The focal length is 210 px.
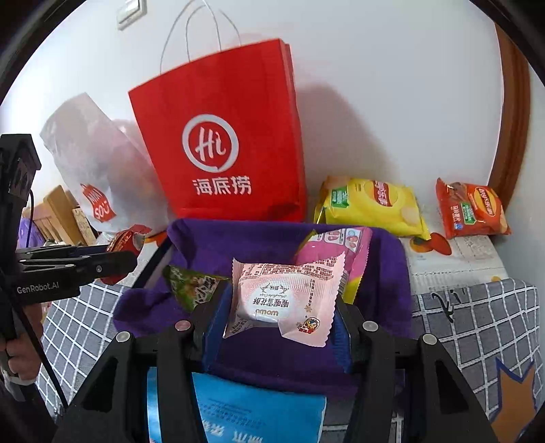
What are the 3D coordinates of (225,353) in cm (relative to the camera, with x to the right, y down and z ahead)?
(-5.5, 12.9, 19.2)

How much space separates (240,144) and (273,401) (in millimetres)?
265

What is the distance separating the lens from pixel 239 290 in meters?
0.112

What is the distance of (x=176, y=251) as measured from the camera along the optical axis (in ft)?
1.022

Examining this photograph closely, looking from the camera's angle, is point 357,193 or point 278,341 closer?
point 278,341

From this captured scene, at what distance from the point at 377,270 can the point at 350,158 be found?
0.722 ft

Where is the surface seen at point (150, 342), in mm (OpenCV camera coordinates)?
(-53, 46, 67)

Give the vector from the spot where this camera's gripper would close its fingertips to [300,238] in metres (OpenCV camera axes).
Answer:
(0.031, -0.028, 0.160)

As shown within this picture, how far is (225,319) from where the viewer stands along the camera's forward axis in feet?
0.317

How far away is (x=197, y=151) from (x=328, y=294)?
0.827ft

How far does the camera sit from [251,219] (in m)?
0.316

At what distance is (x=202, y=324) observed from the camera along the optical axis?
0.078 meters

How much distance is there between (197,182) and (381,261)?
0.279m

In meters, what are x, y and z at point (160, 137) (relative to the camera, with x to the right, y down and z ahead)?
(-0.168, -0.135, 0.246)

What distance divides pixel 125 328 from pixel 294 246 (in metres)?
0.250

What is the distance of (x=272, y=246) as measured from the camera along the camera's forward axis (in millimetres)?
300

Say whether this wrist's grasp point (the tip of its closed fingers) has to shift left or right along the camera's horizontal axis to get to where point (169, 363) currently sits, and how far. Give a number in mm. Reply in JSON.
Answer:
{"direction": "left", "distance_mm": 37}

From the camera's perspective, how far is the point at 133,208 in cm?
31.5

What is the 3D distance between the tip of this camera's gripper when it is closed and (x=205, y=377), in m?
0.098

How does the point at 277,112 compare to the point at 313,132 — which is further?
the point at 313,132

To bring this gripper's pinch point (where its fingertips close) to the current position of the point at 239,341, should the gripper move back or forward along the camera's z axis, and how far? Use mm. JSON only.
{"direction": "forward", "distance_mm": 73}

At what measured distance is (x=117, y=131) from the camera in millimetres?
261

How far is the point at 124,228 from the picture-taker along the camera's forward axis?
0.337m

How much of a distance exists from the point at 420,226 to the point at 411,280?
0.097m

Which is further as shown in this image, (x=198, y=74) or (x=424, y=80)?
(x=424, y=80)
